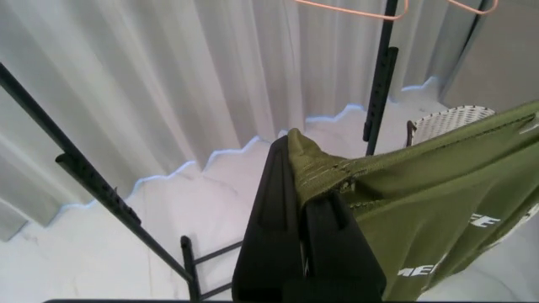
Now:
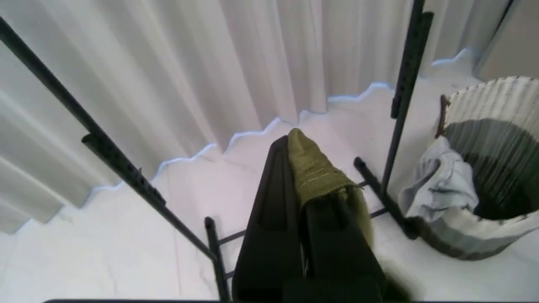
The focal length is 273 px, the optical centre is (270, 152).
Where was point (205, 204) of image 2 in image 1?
[182, 222]
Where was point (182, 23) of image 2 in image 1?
[164, 43]
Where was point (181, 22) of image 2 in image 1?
[163, 42]
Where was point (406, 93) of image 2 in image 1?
[376, 118]
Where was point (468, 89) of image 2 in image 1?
[432, 116]
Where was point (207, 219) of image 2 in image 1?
[183, 238]
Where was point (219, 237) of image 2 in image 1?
[195, 257]
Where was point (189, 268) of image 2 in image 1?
[163, 290]
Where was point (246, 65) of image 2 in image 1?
[226, 85]
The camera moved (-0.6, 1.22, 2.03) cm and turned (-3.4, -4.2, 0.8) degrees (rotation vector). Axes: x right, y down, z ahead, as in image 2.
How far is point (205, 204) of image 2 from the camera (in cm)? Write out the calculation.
Match in image 1: (182, 222)
Lens distortion: small
Without the rotation = (182, 222) rotated by (3.4, 4.2, -0.8) degrees = (205, 205)
Shift in y = 205 - 204 = 1 px, too small to triangulate
Depth by eye ≈ 126.1 cm
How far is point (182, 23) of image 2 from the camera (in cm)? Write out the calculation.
Match in image 1: (164, 43)
Lens distortion: small
Without the rotation = (164, 43) rotated by (3.4, 4.2, -0.8) degrees = (182, 28)
Shift in y = 28 - 23 = 5 px, too small to triangulate
Depth by eye ≈ 100.7 cm
